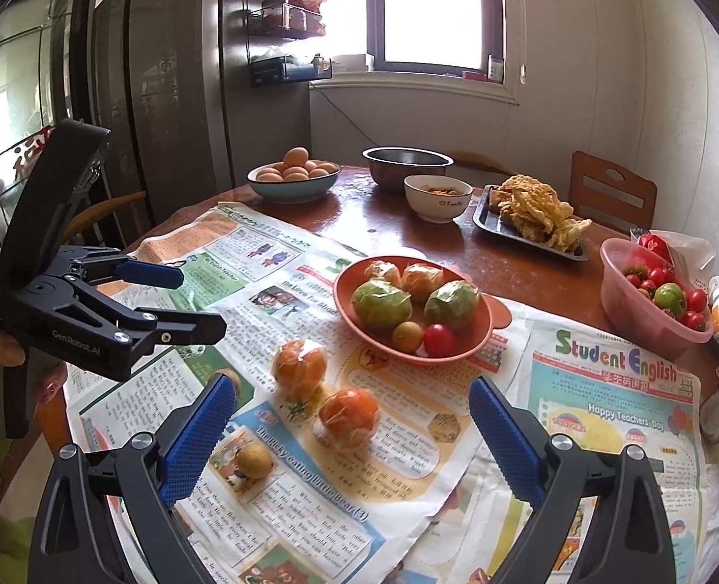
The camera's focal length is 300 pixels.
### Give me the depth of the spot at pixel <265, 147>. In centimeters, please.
approximately 99.1 cm

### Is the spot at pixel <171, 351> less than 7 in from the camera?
no

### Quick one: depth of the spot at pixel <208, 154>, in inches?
approximately 30.6 in

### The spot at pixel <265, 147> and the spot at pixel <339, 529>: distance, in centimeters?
approximately 114.1 cm

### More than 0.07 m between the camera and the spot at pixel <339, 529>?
yes

